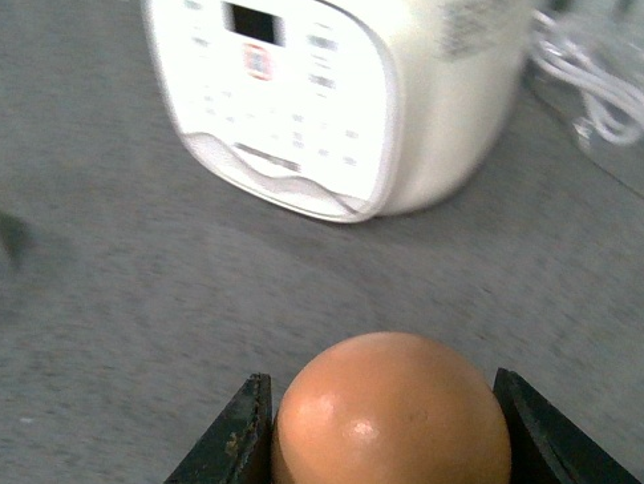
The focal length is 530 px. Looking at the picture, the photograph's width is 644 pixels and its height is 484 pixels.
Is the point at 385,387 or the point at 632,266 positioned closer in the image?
the point at 385,387

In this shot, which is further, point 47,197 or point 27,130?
point 27,130

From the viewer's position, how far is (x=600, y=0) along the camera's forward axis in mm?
422

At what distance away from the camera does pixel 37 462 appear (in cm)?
24.8

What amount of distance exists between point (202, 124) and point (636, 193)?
0.292 m

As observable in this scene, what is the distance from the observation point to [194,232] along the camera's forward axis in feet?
1.140

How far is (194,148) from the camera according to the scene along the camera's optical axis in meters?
0.343

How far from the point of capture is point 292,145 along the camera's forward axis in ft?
0.957

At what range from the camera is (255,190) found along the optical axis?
33.5cm

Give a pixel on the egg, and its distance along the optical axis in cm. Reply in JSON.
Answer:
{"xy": [391, 450], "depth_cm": 7.6}

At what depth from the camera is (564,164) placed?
38.2cm

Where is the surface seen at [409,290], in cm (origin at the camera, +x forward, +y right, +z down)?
(31.0, 5.2, 2.9)

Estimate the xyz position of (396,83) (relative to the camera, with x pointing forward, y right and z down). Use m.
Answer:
(0.239, 0.033, -0.071)

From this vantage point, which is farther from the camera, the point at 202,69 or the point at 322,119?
the point at 202,69

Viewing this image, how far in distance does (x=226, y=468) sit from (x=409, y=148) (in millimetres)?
224

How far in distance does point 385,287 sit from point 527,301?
8.2 centimetres

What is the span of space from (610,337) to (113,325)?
0.278 meters

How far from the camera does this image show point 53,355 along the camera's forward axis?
0.944ft
